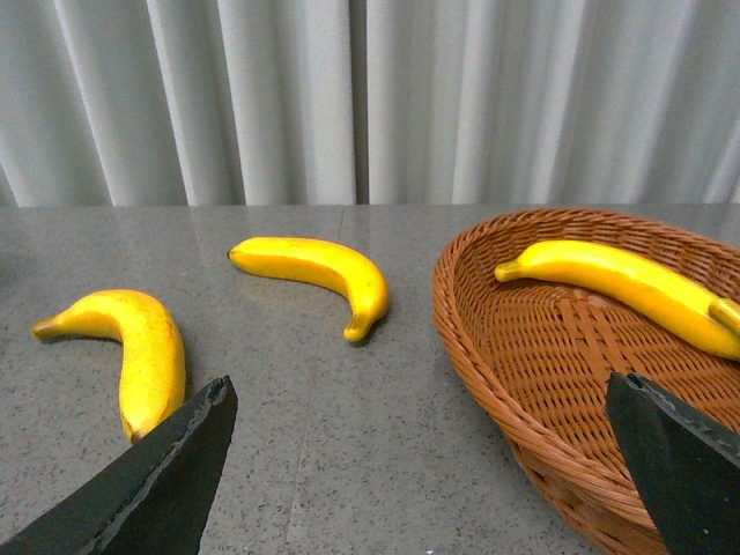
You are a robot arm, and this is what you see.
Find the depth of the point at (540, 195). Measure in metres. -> Approximately 0.660 metres.
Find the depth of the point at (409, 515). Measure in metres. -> Approximately 0.244 metres.
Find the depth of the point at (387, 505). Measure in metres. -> Approximately 0.249 metres.
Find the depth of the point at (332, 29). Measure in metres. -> Approximately 0.544 metres.
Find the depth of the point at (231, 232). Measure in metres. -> Approximately 0.566 metres.
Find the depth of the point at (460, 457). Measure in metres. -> Approximately 0.274 metres.
